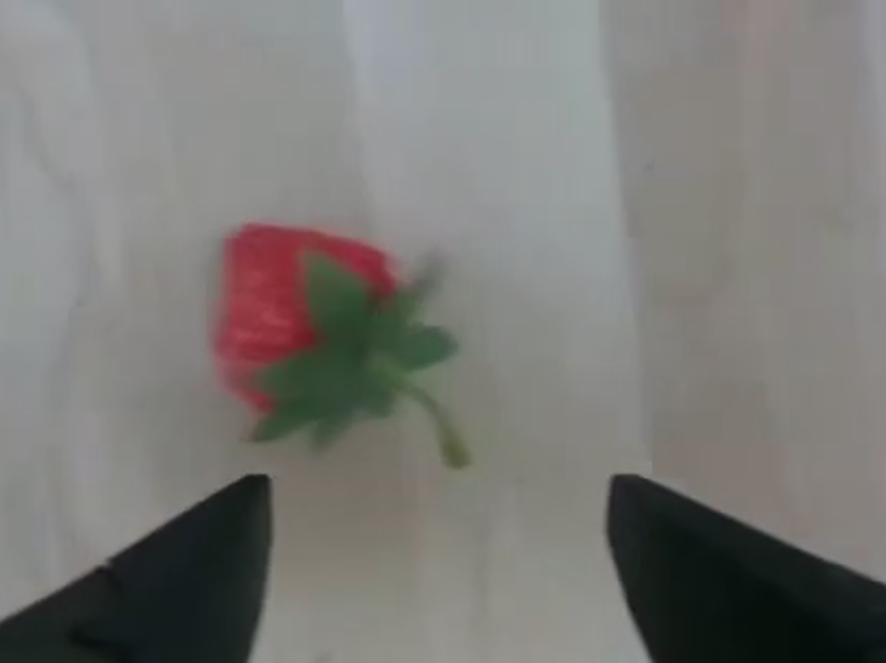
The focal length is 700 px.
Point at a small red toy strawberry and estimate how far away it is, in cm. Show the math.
Location: (327, 342)
Opposite edges: (219, 327), (449, 357)
Size in the image = √((449 − 219)² + (357 − 327)²) = 232 px
True size ≈ 4.4 cm
Depth = focal length × true size ÷ size in the image = 700 × 4.4 ÷ 232 = 13.3 cm
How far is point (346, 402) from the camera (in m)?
0.132
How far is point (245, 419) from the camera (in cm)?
13.4
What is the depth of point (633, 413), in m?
0.133
